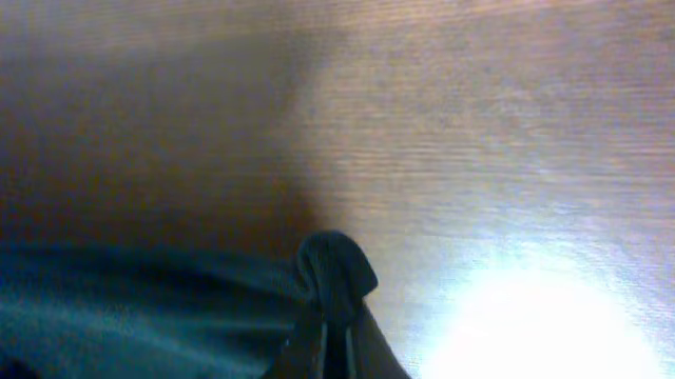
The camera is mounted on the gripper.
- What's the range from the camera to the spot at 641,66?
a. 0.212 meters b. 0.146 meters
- b
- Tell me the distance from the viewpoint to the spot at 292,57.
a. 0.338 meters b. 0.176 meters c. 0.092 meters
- b
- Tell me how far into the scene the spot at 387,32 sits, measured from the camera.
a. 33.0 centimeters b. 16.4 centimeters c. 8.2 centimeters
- b
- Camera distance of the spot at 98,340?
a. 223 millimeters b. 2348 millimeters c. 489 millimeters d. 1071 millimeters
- a
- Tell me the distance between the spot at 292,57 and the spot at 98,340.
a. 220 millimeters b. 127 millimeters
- a
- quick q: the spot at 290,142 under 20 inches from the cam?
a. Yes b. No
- a
